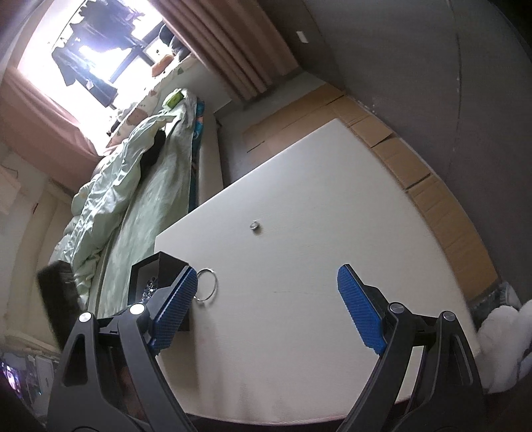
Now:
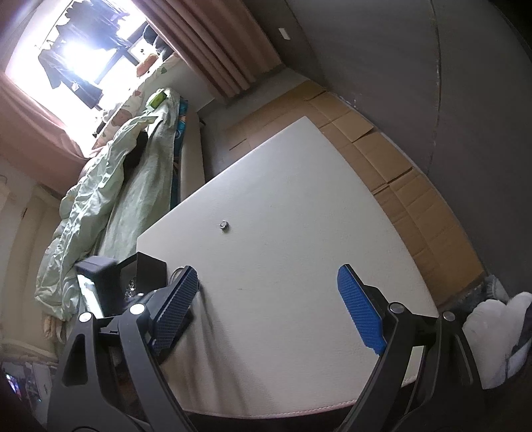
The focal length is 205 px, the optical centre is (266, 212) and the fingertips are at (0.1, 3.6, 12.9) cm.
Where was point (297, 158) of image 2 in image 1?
[331, 159]
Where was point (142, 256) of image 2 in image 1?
[164, 255]
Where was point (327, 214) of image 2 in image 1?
[364, 216]
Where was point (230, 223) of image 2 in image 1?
[262, 224]
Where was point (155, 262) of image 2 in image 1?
[177, 262]
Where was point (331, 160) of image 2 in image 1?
[366, 162]
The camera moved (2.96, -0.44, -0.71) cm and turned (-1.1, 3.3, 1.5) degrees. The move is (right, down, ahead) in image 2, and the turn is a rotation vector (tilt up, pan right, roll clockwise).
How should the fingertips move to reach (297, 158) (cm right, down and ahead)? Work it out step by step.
In image 1: (331, 159)
Lens distortion: too large to triangulate
Depth ≈ 27.2 cm
Right of the camera ≈ 4.2 cm
Down from the camera ≈ -7.5 cm
Offset = (right, down, depth) - fingertips = (4.2, -7.5, 27.2) - (0.1, 3.6, 12.9) = (4.1, -11.1, 14.3) cm
Would closing now pinch that exact spot? no
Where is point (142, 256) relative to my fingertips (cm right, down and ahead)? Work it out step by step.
In image 1: (164, 255)
Lens distortion: too large to triangulate
Depth ≈ 27.8 cm
Right of the camera ≈ -19.9 cm
Down from the camera ≈ 6.9 cm
Offset = (right, down, depth) - fingertips = (-19.9, 6.9, 27.8) - (0.1, 3.6, 12.9) = (-20.0, 3.3, 14.9) cm
Would closing now pinch that exact spot? no
